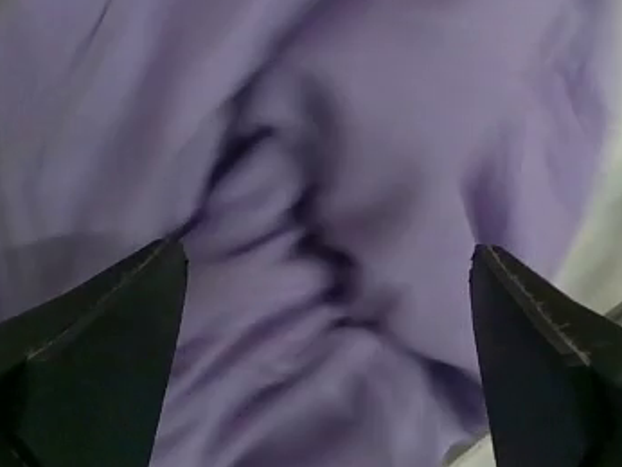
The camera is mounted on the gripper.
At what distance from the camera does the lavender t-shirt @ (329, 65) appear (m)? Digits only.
0.19
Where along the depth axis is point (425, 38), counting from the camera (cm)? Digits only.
20
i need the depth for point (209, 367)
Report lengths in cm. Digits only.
22
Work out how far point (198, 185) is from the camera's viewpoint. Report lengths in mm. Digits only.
192
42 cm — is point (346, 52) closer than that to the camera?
yes
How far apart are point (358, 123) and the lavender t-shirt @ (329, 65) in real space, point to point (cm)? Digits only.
2
